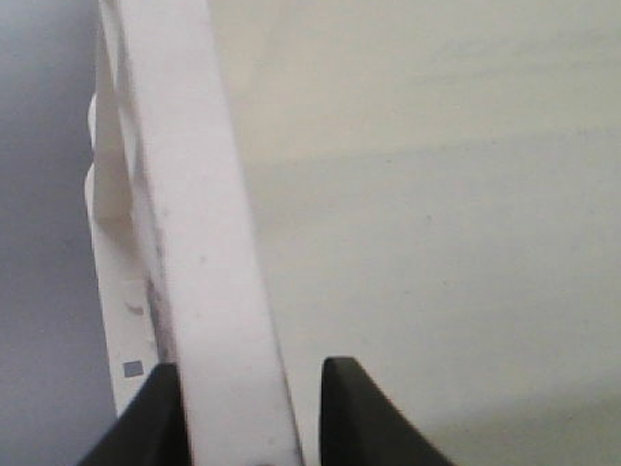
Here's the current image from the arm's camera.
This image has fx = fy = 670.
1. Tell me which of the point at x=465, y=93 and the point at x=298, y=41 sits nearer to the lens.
point at x=298, y=41
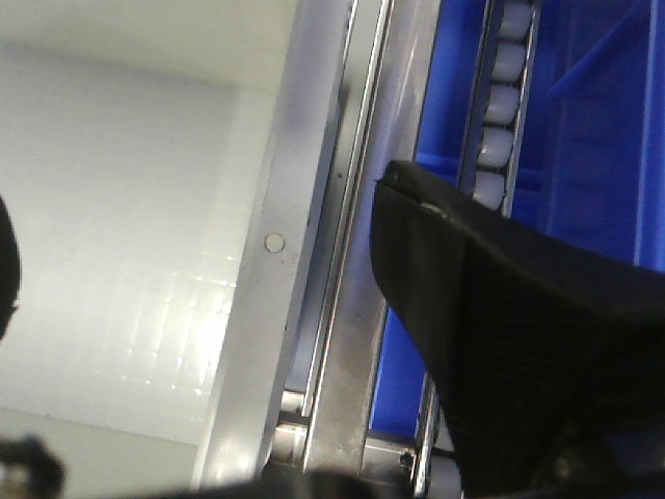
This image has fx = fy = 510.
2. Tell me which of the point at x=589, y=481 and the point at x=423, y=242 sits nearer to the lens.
point at x=589, y=481
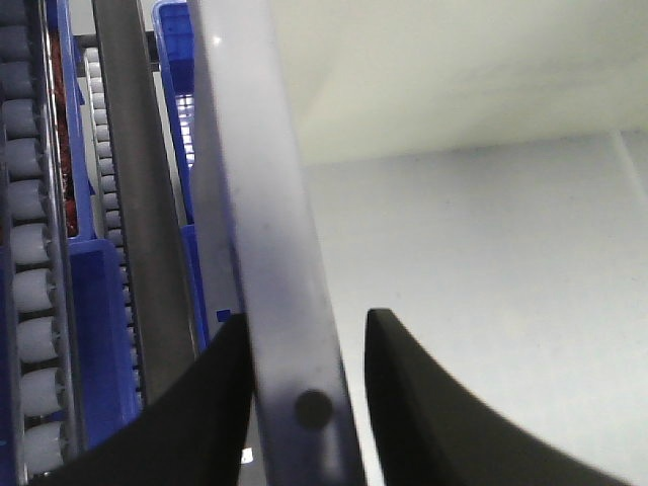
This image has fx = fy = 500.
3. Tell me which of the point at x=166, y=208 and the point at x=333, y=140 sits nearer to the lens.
point at x=333, y=140
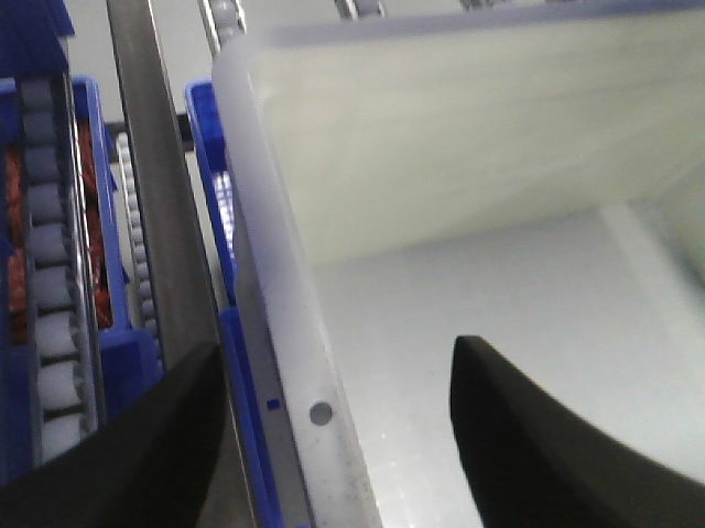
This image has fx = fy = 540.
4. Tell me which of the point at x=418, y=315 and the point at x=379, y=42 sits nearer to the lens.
point at x=379, y=42
